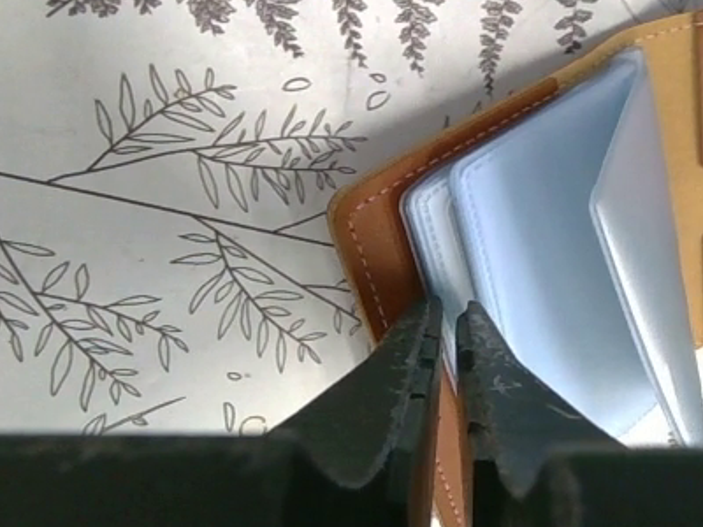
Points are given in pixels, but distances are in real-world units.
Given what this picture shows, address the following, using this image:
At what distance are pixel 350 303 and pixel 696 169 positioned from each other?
0.096 m

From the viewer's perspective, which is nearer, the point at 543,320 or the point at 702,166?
the point at 543,320

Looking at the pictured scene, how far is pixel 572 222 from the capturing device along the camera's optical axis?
0.519 feet

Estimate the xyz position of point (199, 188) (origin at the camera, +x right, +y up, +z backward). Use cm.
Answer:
(-2.7, 1.4, -14.0)

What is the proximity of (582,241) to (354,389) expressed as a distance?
0.083 metres

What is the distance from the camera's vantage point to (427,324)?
5.16 inches

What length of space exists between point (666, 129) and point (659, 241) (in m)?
0.028

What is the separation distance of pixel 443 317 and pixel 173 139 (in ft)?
0.199

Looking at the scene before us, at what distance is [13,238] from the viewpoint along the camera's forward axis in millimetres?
131

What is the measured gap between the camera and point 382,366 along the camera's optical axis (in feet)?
0.352

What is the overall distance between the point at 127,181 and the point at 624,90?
0.103 metres

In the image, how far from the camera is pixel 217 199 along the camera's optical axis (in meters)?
0.142

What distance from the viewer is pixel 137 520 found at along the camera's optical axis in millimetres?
34

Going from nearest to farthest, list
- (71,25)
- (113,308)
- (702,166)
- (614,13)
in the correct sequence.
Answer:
1. (71,25)
2. (113,308)
3. (614,13)
4. (702,166)

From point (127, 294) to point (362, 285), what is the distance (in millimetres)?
43

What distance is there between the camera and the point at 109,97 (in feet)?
0.420

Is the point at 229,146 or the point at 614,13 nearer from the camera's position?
the point at 229,146

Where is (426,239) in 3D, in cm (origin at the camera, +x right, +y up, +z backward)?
(1.5, 0.5, -14.3)

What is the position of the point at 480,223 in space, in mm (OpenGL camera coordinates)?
(25, 8, -144)

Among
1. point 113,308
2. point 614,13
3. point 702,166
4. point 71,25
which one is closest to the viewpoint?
point 71,25

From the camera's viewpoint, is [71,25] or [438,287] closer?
[71,25]

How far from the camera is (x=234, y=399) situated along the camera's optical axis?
15.9 centimetres

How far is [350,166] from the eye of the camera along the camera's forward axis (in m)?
0.150
